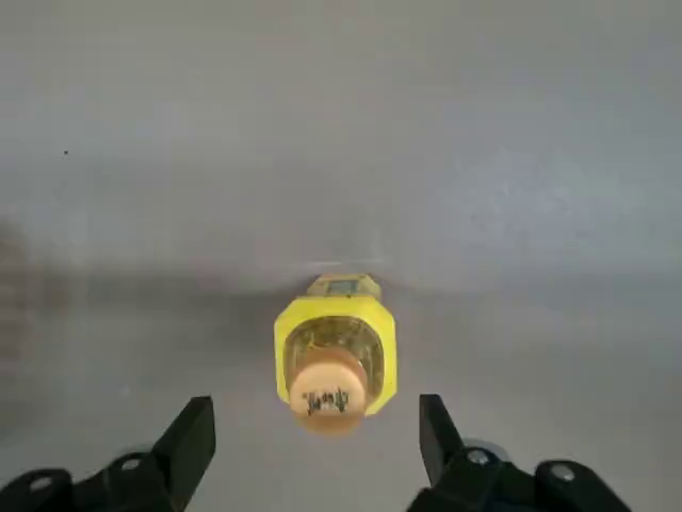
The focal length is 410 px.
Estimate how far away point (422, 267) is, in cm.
35.9
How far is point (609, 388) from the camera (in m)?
0.36
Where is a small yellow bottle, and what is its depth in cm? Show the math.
Position in the image: (335, 335)
Edges: (276, 356), (395, 350)
Size in the image = √((395 - 276)² + (356 - 350)²) = 119 px
Physical size ≈ 5.4 cm
Distance from the camera = focal length × physical size / size in the image = 410 × 5.4 / 119 = 18.6 cm
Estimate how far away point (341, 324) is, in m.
0.18
